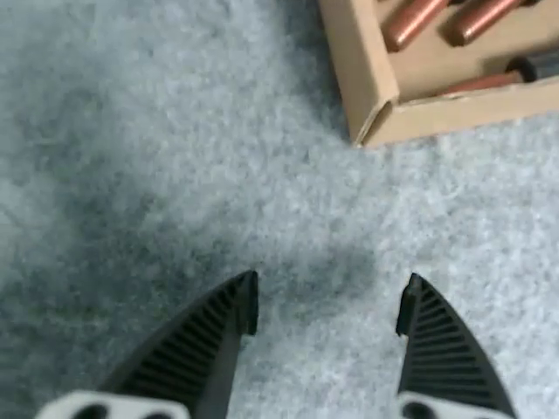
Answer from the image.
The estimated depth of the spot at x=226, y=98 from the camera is 14 cm.
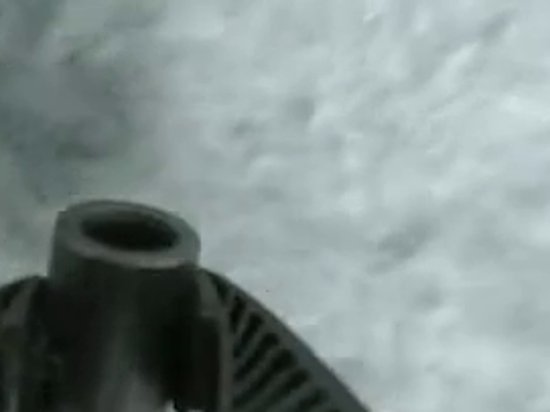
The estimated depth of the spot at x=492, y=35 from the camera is 16 cm.
